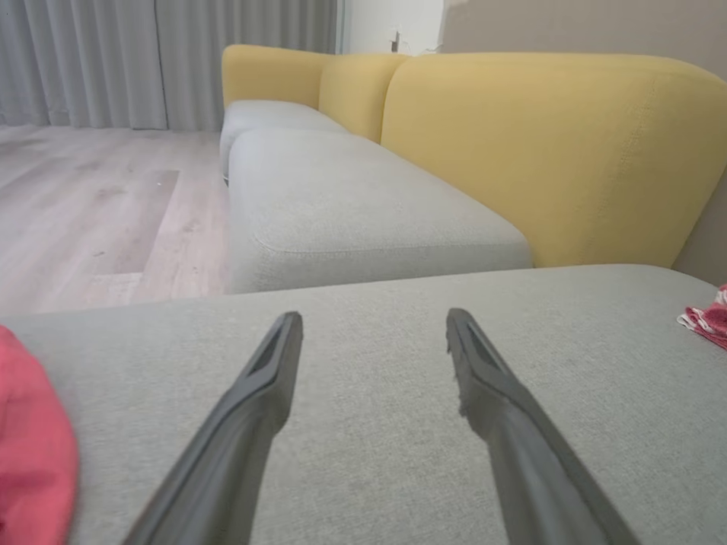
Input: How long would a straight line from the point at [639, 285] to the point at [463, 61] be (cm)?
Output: roughly 87.5 cm
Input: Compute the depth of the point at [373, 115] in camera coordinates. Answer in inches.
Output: I'd say 64.4 in.
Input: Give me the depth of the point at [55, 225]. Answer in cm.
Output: I'd say 133.8 cm.
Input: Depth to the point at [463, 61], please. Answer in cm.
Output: About 109.0 cm from the camera.
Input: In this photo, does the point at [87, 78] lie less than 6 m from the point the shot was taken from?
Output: yes
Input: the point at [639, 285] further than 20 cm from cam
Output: yes
